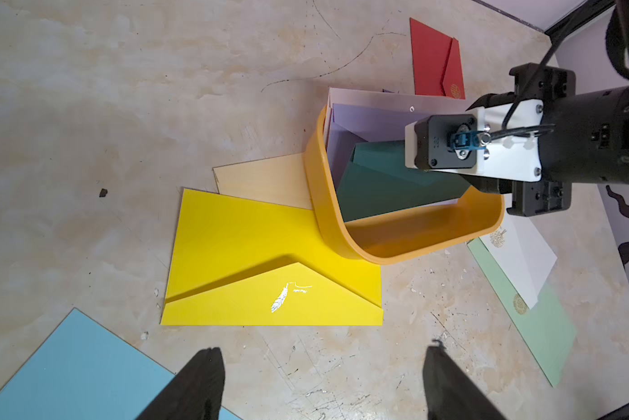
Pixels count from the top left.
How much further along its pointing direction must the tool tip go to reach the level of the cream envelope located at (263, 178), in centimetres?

23.0

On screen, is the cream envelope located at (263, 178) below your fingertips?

no

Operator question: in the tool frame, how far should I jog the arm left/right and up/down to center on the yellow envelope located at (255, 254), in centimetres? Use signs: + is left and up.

(+6.0, -9.3)

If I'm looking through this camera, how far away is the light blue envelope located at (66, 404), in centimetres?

21.3

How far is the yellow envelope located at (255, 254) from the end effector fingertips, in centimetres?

20.8

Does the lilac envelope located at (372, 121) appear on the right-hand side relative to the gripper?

yes

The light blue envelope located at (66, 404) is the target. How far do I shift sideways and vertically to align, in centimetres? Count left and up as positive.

(+17.6, -13.1)

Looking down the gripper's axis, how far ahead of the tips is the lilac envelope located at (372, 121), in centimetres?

24.3

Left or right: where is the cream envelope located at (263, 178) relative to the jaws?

left

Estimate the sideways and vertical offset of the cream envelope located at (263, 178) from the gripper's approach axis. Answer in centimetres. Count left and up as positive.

(+5.6, -4.3)

